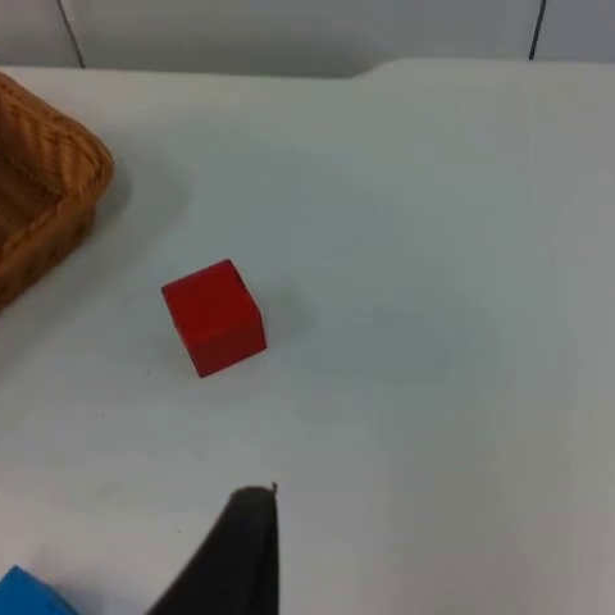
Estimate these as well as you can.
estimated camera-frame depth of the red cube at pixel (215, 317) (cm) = 48.3
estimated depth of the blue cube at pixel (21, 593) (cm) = 40.4
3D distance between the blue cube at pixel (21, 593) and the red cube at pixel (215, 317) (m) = 0.187
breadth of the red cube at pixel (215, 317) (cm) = 5.1
